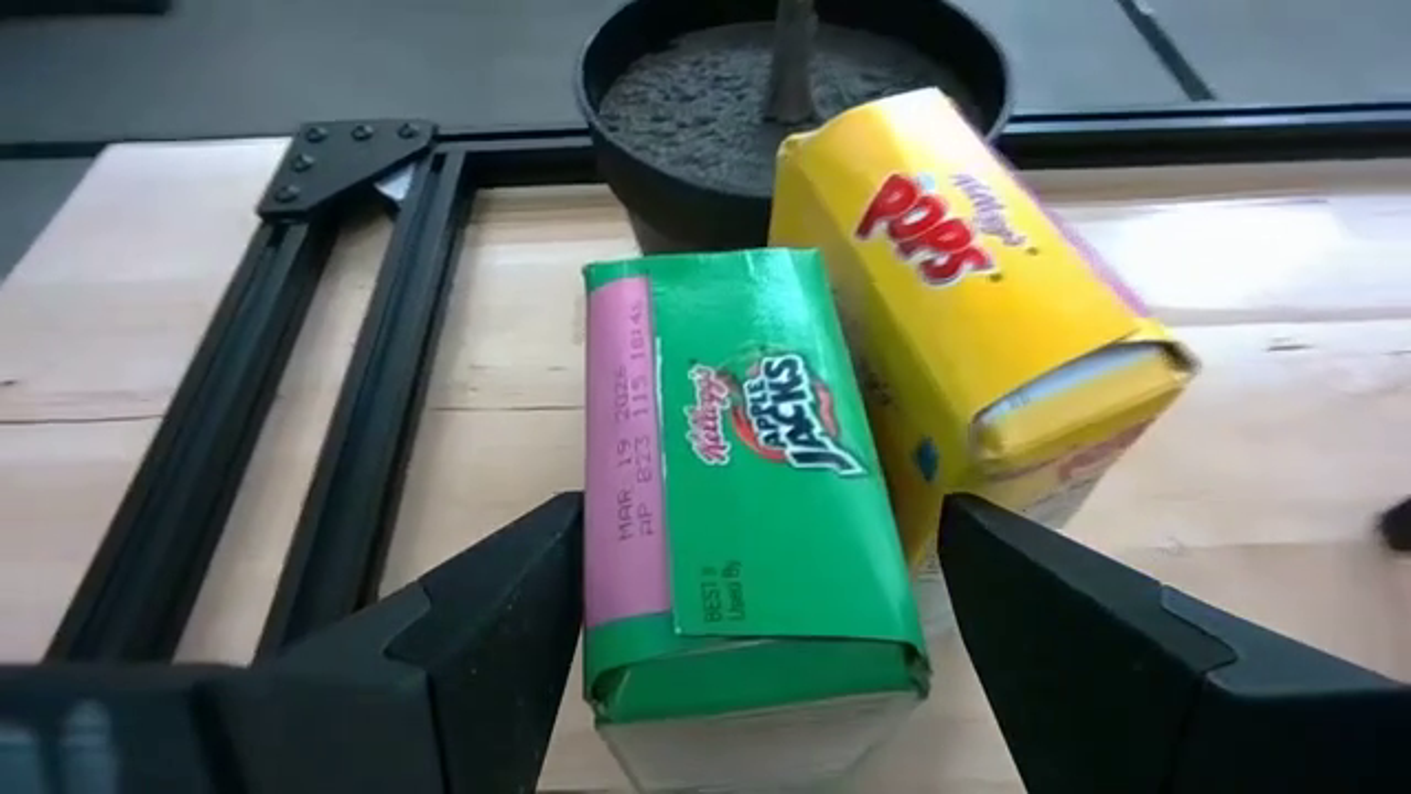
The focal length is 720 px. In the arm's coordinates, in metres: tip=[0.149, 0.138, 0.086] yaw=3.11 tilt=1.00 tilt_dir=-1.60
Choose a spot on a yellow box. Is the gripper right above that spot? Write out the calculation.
Yellow box: at (968, 263)
Spot straight below the gripper: (776, 528)
Offset right in the image ≈ 0.031 m
Offset up in the image ≈ 0.034 m
Image right, in the arm's axes = (cos(yaw), sin(yaw)) = (cos(3.11), sin(3.11)) = (-1.000, 0.032)
Image up, in the arm's axes = (-sin(yaw), cos(yaw)) = (-0.032, -1.000)
Move = offset right × image right + offset up × image up = 0.031 × (-1.000, 0.032) + 0.034 × (-0.032, -1.000) = (-0.032, -0.033) m
New position = tip + move = (0.149, 0.138) + (-0.032, -0.033) = (0.117, 0.105) m
Distance to move = √((-0.032)² + (-0.033)²) = 0.046 m
Lined up (within 0.02 m)? 0.046 ≥ 0.02, so no
